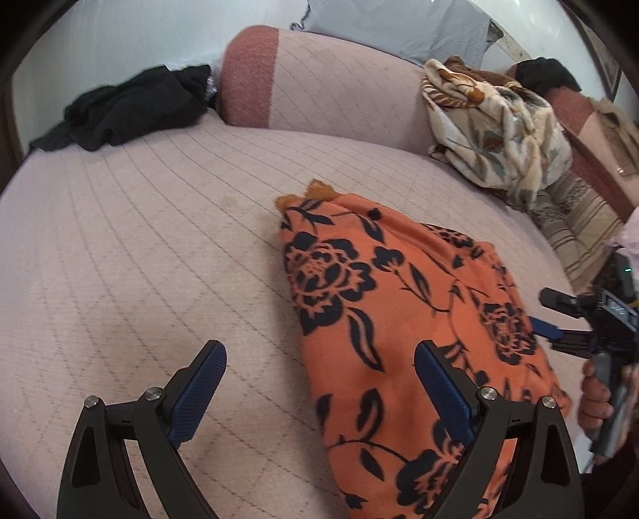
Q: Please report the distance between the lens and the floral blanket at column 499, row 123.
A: 13.3 in
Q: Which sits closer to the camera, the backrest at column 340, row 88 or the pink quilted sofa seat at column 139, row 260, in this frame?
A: The pink quilted sofa seat
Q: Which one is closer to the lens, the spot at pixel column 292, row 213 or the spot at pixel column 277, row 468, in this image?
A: The spot at pixel column 277, row 468
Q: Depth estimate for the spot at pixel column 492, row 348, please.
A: 5.3 in
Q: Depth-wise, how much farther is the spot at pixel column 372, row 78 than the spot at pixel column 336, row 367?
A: 9.8 in
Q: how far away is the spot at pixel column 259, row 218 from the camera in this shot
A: 9.2 in
